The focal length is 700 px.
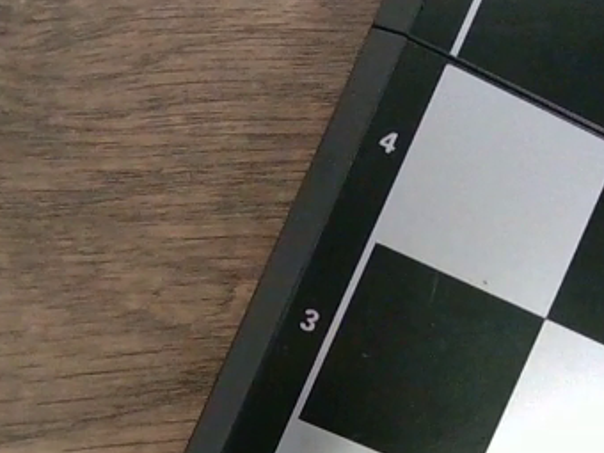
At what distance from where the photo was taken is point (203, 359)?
0.13 metres

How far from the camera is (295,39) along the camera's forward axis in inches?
5.15

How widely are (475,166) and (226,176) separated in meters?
0.04

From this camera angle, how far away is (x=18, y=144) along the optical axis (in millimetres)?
128

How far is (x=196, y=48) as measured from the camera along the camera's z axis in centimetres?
13.0

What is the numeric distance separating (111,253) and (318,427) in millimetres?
49

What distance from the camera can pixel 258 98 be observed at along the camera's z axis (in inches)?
5.13

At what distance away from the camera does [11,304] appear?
0.417 feet

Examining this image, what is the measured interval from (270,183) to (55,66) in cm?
4.3

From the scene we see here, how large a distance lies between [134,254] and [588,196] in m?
0.08

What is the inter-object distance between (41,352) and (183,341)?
0.083 ft

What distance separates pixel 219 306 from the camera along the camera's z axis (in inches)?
5.04

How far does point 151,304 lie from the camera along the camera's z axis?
128mm

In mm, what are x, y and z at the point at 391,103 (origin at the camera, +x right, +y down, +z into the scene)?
(15, -20, 115)

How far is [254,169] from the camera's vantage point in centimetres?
12.9

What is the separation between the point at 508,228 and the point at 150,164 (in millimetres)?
64

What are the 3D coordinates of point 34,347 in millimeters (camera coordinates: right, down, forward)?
(-48, 22, 127)

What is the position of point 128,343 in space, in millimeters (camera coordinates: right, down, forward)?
(-31, 21, 127)
